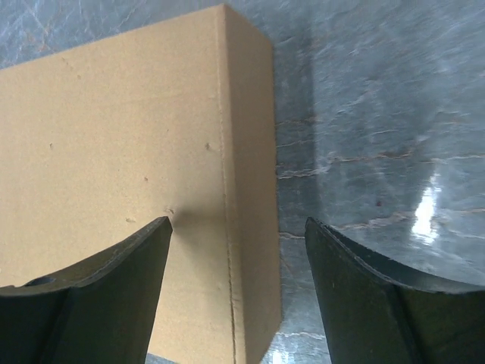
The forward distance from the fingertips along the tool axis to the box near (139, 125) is 41 millimetres.
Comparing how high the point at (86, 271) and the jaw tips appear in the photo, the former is lower.
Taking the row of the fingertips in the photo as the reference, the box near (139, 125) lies above it.
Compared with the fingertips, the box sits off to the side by 51 millimetres to the left.
